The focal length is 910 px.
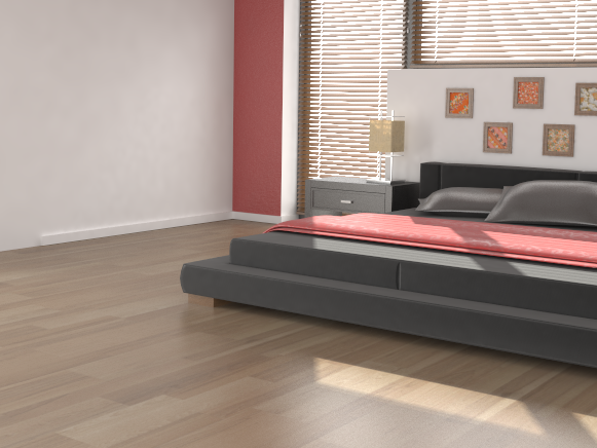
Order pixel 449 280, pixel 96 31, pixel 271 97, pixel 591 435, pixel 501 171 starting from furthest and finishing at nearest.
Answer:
pixel 271 97, pixel 96 31, pixel 501 171, pixel 449 280, pixel 591 435

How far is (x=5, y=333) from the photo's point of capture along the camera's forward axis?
3737 mm

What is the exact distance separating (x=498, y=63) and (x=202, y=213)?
2.56 metres

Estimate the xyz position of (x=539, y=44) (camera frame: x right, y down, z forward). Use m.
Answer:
(1.60, -1.19, 5.96)

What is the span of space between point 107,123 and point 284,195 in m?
1.56

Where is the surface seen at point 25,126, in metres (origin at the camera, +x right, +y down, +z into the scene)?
(-1.72, -0.61, 5.77)

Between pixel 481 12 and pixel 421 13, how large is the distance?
436 millimetres

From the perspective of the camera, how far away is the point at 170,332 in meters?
3.79

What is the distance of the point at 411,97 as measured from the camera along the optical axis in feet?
20.5

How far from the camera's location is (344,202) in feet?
20.2

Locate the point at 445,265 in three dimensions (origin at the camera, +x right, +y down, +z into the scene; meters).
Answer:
(0.59, 0.17, 3.66)

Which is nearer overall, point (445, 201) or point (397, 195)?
point (445, 201)

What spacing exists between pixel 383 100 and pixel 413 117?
0.51 meters

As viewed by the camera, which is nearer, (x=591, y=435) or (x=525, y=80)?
(x=591, y=435)

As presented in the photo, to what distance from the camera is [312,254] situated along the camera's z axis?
4.04 m

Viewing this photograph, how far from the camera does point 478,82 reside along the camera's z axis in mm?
5957

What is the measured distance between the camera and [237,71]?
23.9 feet

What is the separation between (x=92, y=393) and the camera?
3.00 meters

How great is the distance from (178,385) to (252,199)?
14.1 ft

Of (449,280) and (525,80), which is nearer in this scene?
(449,280)

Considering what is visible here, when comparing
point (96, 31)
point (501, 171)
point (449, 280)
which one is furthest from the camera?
point (96, 31)

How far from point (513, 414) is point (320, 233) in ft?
5.65

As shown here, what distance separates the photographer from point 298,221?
4.58m
